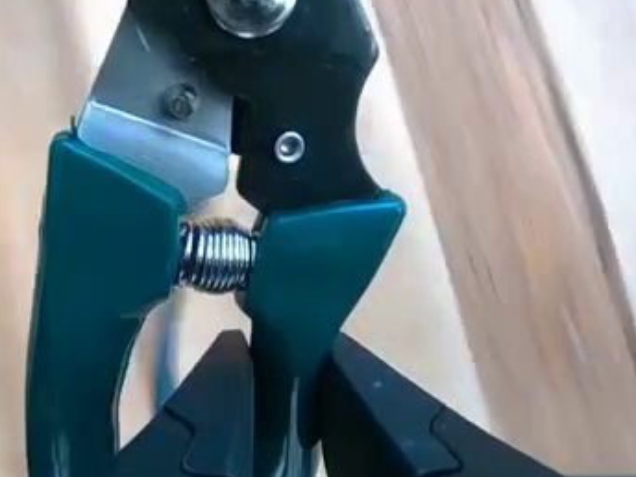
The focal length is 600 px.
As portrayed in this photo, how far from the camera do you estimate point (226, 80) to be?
0.278 feet

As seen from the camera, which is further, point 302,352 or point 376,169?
point 376,169

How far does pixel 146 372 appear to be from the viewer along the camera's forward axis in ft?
0.610

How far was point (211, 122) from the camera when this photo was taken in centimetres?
8.6

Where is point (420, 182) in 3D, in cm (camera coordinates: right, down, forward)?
(2.8, -1.6, 17.6)

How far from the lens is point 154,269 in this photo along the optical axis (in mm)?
85

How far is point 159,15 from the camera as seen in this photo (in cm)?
8.1

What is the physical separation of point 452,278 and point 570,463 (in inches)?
2.40

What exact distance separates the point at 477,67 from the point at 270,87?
0.342 feet

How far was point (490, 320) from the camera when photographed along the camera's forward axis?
0.579 ft

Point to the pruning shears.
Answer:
(224, 196)

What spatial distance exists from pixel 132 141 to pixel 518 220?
12.2cm

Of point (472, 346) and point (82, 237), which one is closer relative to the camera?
point (82, 237)

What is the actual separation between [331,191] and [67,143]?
3.9 centimetres

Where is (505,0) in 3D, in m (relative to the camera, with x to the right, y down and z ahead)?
(0.050, -0.065, 0.172)

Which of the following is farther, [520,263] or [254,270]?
[520,263]

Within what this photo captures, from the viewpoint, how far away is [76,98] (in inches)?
7.23

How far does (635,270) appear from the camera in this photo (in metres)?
0.173
